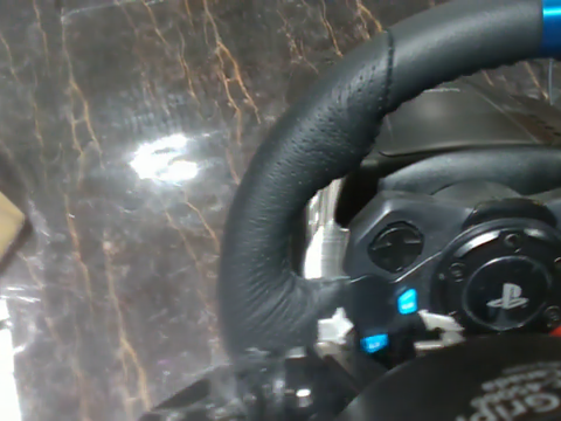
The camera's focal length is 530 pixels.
camera-nearest of the spot at [180, 316] and the spot at [403, 331]	spot at [403, 331]
the spot at [310, 33]/the spot at [397, 246] closer to camera	spot at [397, 246]
the spot at [203, 191] compared to the spot at [440, 206], nearer	spot at [440, 206]
the spot at [47, 52] distance from lens (millimetres)	534
